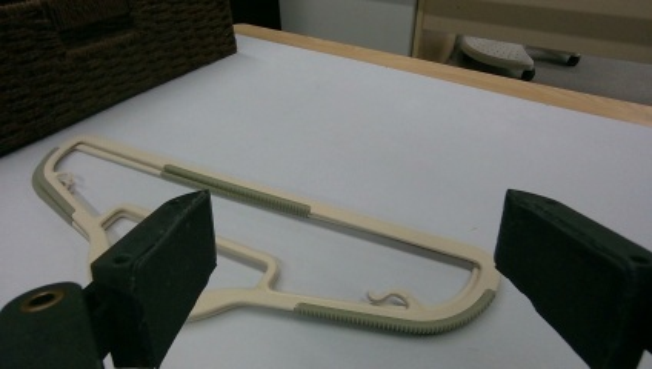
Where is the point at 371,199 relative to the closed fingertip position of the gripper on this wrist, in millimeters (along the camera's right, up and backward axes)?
(29, -6, -162)

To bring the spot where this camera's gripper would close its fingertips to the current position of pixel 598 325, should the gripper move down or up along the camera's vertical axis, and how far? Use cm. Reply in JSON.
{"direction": "down", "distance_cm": 2.3}

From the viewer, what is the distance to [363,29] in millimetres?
1521

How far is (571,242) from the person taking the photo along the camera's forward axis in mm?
74

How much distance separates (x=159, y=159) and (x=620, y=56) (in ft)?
4.739

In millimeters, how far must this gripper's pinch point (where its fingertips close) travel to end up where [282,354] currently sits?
120

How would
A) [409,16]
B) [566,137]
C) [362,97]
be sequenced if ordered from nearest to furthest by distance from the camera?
[566,137], [362,97], [409,16]

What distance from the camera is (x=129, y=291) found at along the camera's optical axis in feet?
0.195

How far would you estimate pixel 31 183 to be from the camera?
1.008 feet

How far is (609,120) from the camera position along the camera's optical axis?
1.117 ft

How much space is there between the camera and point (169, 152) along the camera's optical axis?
335 millimetres

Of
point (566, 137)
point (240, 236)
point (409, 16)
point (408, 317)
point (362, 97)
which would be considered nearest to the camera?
point (408, 317)

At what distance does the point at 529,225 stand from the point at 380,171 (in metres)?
0.215

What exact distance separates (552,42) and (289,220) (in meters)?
1.367

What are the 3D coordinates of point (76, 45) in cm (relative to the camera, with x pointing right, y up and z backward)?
(-26.7, 14.9, -35.5)

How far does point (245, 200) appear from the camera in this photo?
0.917ft

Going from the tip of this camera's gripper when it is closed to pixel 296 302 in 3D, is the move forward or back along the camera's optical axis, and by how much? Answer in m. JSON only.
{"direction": "forward", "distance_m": 0.095}

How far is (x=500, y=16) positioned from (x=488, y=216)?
1297mm

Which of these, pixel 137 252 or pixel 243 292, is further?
pixel 243 292

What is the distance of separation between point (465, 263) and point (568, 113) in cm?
24.8

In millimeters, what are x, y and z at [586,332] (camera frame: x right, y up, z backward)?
(56, -32, -72)

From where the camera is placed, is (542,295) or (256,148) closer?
(542,295)

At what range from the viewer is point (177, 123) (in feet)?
1.228

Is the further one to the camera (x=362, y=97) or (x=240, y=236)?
(x=362, y=97)

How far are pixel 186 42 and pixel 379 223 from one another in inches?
14.79

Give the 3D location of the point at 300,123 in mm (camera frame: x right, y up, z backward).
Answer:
(-27, 66, -364)

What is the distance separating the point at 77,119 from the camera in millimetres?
378
